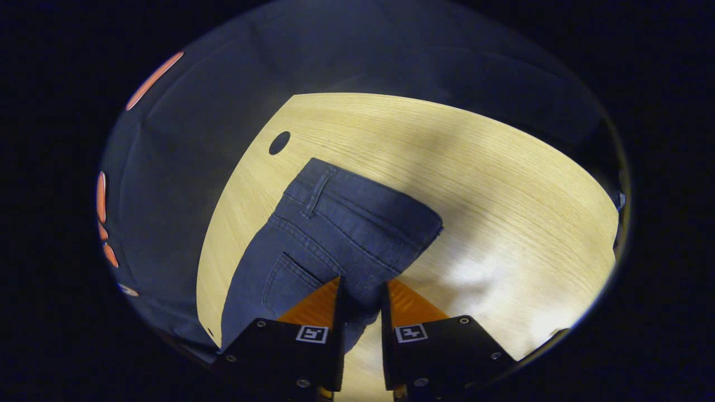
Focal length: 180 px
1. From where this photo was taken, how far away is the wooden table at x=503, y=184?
119 mm
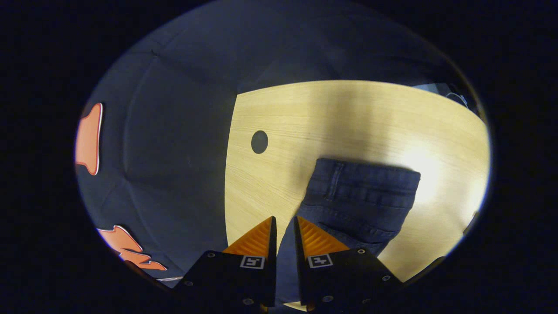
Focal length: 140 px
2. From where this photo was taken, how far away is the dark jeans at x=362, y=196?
169 mm
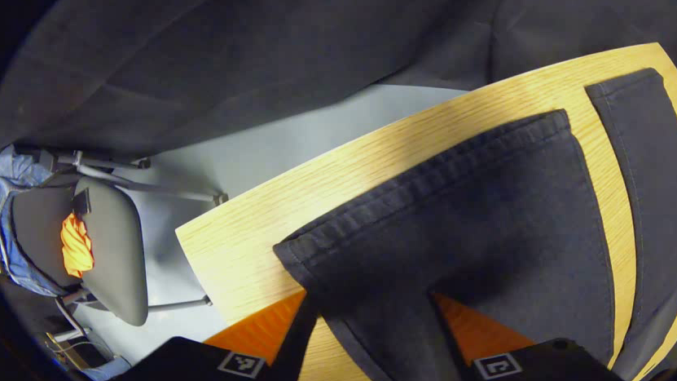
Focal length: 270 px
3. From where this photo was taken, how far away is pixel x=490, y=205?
131 mm
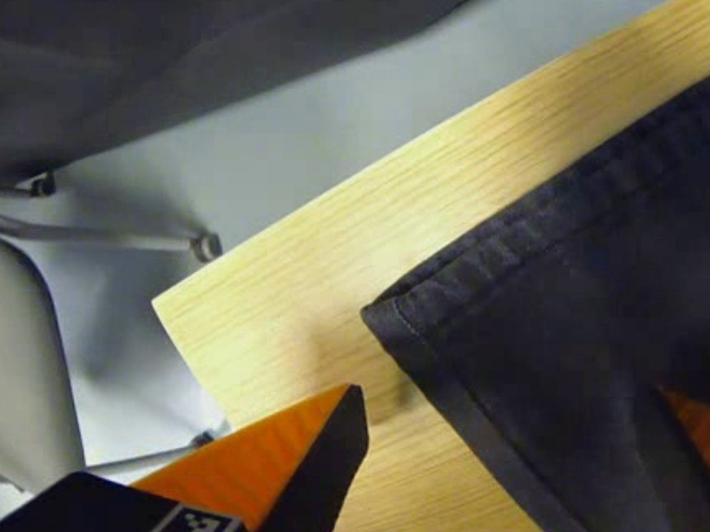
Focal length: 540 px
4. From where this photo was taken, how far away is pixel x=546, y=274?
152 mm
